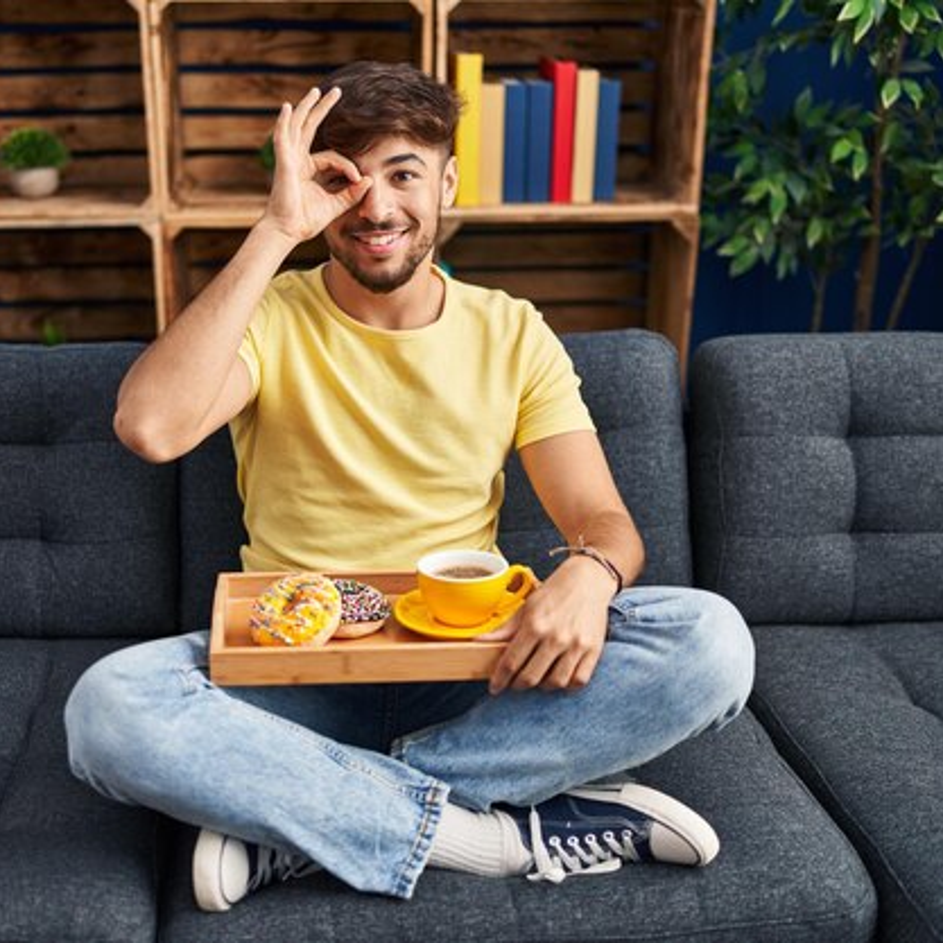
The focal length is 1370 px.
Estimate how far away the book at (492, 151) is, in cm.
288.9
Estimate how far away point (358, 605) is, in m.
1.456
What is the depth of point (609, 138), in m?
2.938
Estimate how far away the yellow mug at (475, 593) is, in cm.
141.4
